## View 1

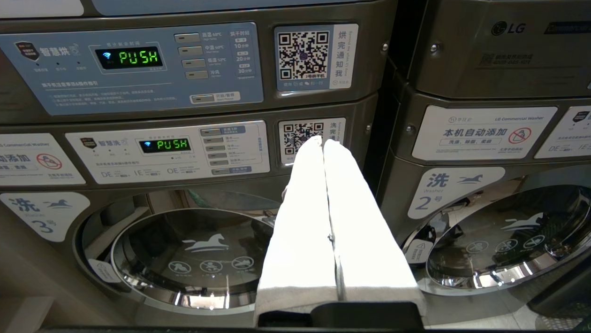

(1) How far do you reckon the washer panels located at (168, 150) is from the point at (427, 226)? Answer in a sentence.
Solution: A straight line from the washer panels located at (168, 150) to the point at (427, 226) would be 56.2 cm long.
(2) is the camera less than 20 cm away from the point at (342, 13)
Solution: No.
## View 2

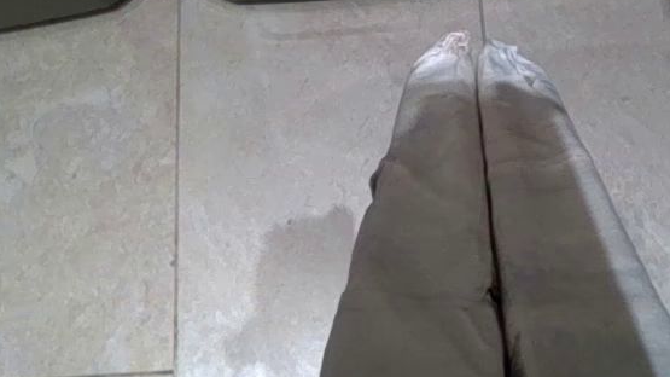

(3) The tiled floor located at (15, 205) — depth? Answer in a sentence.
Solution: In this image, the depth of the tiled floor located at (15, 205) is roughly 89.0 cm.
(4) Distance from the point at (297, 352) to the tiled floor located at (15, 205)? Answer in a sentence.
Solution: Going straight from the tiled floor located at (15, 205) to the point at (297, 352) covers 34.6 cm.
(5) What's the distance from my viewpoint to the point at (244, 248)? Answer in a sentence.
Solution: The camera is separated from the point at (244, 248) by 84.7 cm.
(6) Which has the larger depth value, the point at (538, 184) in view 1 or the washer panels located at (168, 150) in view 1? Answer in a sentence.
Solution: Out of the point at (538, 184) in view 1 and the washer panels located at (168, 150) in view 1, the one further from the camera is the point at (538, 184) in view 1.
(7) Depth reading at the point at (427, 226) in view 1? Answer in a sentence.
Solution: The photo places the point at (427, 226) in view 1 at a depth of 69.2 cm.
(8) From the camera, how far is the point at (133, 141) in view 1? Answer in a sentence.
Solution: Along the camera's viewing axis, the point at (133, 141) in view 1 is 45.0 cm out.
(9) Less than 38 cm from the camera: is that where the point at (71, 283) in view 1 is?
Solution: No.
